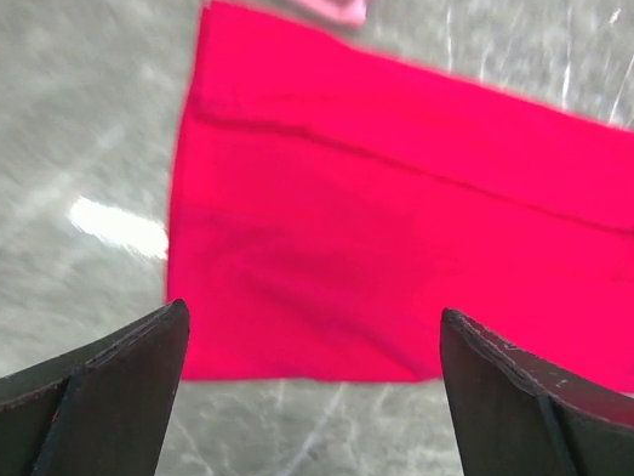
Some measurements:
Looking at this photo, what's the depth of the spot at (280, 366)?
32.1 centimetres
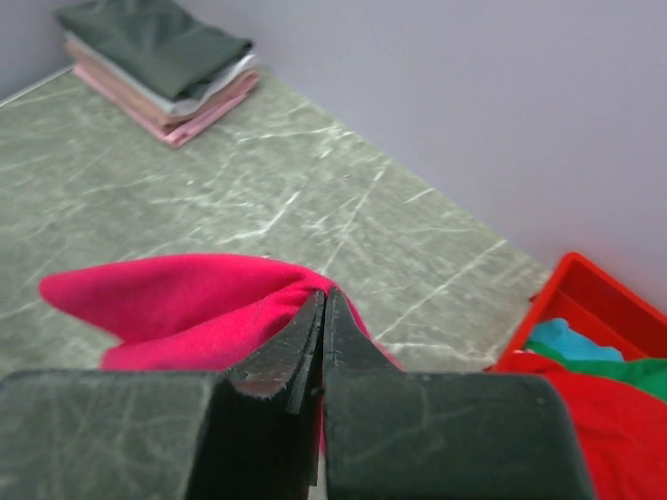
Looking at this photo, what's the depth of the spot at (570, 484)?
2.8 centimetres
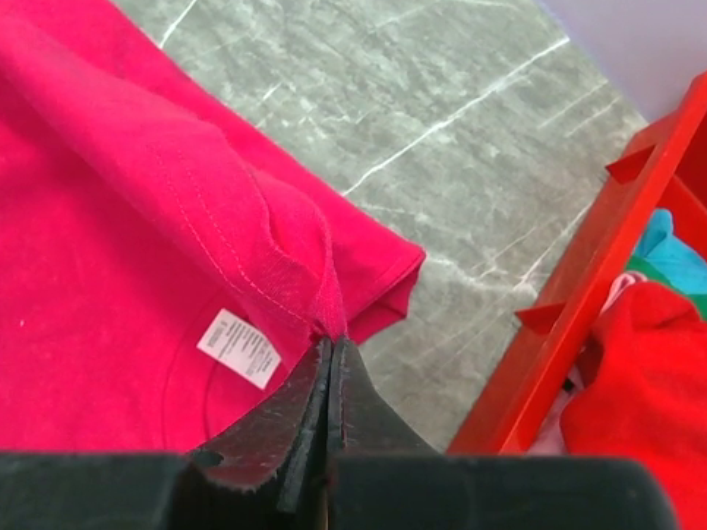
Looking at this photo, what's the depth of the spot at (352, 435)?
8.4 centimetres
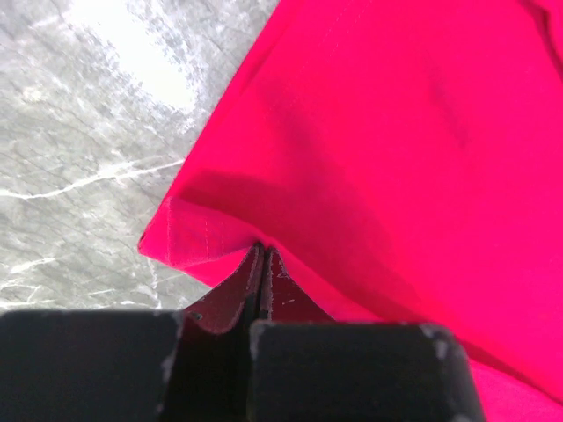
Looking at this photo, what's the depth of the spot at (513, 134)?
16.5 centimetres
